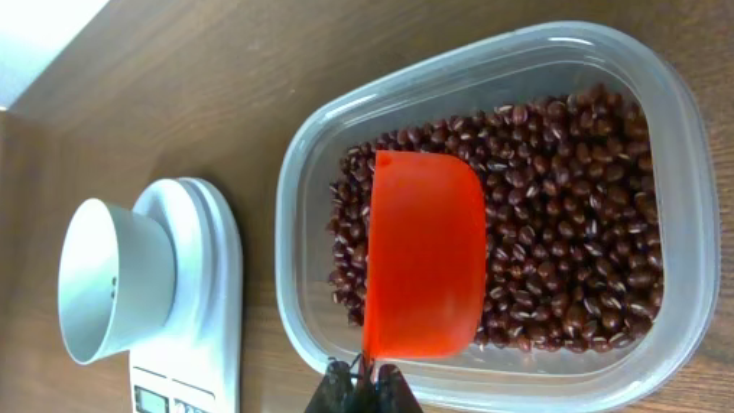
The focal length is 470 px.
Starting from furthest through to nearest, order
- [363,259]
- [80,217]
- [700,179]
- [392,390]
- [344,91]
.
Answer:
[80,217]
[344,91]
[363,259]
[700,179]
[392,390]

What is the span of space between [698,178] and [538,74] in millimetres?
62

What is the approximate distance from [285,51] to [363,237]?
208 millimetres

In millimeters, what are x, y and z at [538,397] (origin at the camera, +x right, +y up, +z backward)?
(50, -56, -136)

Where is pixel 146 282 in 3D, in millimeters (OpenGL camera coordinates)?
(-152, -52, -322)

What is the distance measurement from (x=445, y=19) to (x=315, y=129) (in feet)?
0.36

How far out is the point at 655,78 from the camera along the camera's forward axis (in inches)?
4.81

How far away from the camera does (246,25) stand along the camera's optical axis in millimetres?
401

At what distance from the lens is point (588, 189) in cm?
15.8

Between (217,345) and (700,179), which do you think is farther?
(217,345)

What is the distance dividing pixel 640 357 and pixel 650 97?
6.9 cm

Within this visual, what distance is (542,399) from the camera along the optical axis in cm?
13.5

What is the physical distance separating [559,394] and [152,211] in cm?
33.9

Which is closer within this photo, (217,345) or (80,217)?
(217,345)

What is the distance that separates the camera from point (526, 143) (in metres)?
0.17

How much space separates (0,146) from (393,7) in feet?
3.41

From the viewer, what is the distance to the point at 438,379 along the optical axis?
0.533 feet

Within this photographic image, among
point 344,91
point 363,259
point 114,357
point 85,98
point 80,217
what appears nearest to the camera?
point 363,259

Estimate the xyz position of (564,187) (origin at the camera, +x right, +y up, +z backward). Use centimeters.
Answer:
(6.9, 0.7, -16.3)

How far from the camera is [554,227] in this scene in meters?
0.17

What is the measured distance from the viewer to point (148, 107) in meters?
0.52

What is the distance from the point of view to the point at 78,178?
648mm

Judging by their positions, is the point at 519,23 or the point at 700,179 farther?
the point at 519,23
